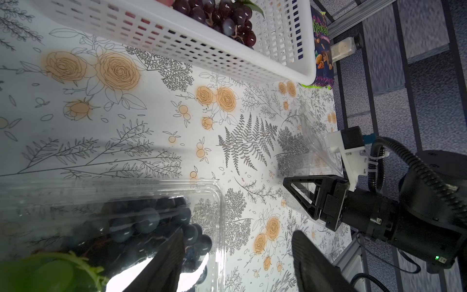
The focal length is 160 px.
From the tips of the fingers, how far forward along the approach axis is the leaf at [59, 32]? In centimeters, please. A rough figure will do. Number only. 12
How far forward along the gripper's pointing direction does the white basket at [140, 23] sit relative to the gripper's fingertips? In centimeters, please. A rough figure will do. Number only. 10
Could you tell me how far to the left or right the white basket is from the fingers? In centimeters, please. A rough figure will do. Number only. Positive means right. -8
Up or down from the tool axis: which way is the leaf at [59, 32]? up
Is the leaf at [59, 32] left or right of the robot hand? left
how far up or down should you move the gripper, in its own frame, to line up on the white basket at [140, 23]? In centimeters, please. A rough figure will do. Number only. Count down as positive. -11
